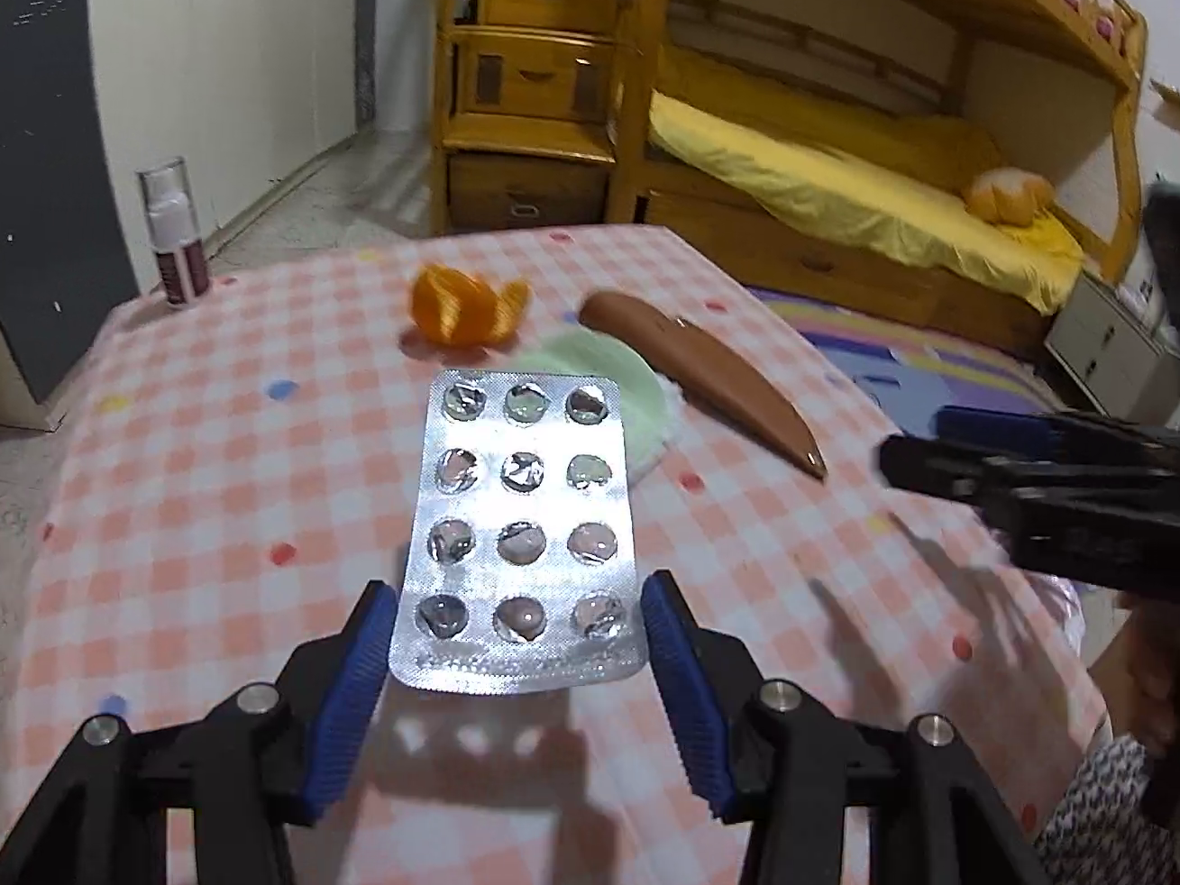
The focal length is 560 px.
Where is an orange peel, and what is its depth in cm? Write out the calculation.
Location: (466, 305)
Opposite edges: (409, 302), (521, 321)
Span in the image = √((521 - 409)² + (321 - 302)²) = 114 px
Physical span ≈ 5.6 cm
Distance from the camera = focal length × physical span / span in the image = 560 × 5.6 / 114 = 27.5 cm
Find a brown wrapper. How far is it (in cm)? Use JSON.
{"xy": [709, 382], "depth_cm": 25.1}
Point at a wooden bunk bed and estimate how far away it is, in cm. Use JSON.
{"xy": [836, 121], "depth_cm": 172.2}
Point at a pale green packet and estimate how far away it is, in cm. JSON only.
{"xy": [638, 401], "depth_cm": 24.0}
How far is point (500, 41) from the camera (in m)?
1.20
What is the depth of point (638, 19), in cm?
88.5
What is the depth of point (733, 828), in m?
0.12
